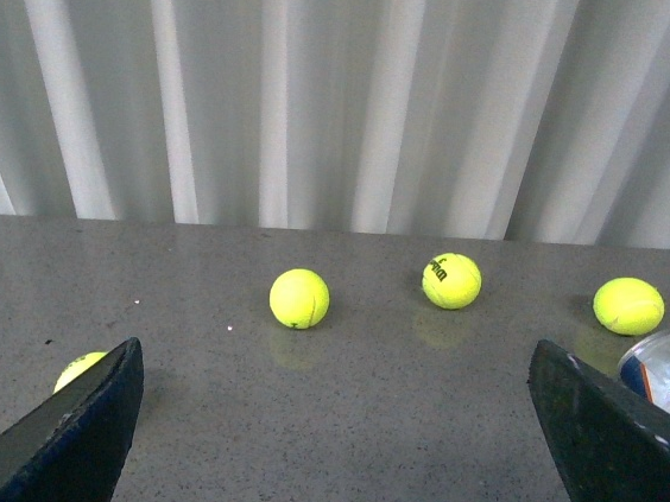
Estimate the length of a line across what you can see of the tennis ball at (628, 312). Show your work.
Real size ≈ 6.6 cm
Opposite edges: (628, 278), (628, 335)
Apparent size = 335 - 278 = 57 px
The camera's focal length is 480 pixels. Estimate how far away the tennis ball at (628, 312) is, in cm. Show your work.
Depth = focal length · real size / apparent size = 480 · 6.6 / 57 = 55.6 cm
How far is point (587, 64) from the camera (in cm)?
62.7
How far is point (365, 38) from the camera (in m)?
0.615
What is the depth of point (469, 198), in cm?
71.0
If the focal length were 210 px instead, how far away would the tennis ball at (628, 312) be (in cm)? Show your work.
Depth = focal length · real size / apparent size = 210 · 6.6 / 57 = 24.3 cm
